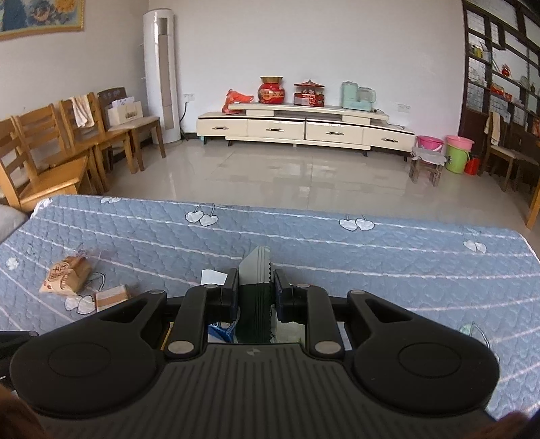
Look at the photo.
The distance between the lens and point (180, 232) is 0.5 m.
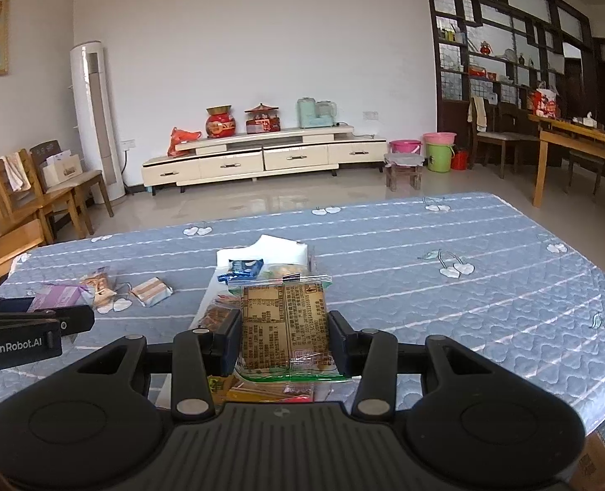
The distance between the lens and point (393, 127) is 3.0 m.
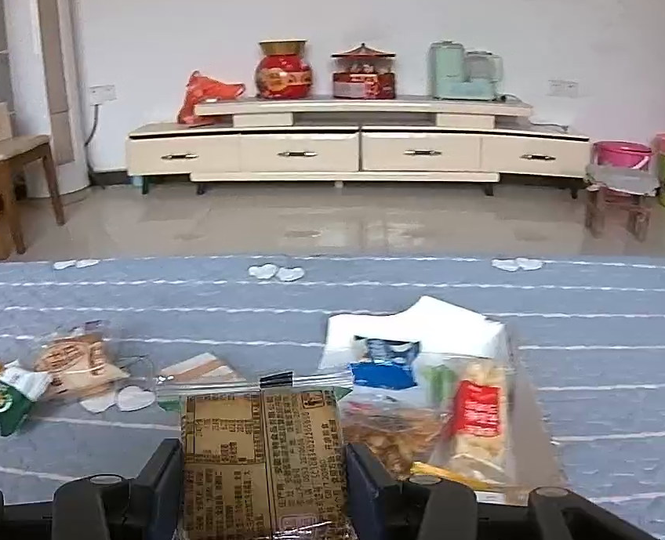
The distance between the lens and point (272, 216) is 2.7 m.
